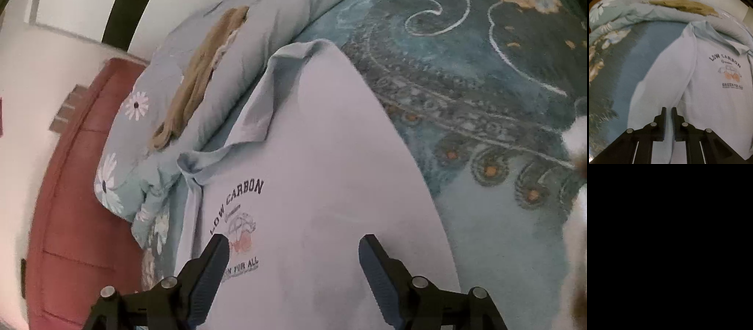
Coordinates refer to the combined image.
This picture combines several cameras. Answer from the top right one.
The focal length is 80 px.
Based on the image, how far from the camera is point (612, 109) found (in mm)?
130

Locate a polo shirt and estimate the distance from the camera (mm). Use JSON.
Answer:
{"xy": [710, 78], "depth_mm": 161}

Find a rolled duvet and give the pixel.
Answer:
(641,15)

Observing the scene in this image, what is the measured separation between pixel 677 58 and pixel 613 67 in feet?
0.578

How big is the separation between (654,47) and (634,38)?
0.334ft

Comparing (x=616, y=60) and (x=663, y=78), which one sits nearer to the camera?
(x=663, y=78)

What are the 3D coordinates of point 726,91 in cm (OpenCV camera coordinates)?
(13.3, 2.1, 14.9)

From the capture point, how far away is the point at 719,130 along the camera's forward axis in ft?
0.384

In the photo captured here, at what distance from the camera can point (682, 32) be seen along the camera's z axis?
22.5cm

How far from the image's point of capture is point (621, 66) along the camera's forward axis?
0.564 feet

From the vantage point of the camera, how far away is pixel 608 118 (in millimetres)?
120

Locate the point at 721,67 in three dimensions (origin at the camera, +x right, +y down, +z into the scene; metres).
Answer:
(0.136, -0.041, 0.174)

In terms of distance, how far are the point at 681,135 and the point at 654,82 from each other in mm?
113

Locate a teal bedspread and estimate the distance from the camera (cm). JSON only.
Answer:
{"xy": [644, 48], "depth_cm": 19.5}

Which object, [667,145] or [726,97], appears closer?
[667,145]

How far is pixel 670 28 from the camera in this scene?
233 millimetres

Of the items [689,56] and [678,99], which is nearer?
[678,99]

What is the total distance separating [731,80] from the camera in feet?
0.526

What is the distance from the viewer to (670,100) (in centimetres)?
13.8

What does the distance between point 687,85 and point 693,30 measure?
0.198m
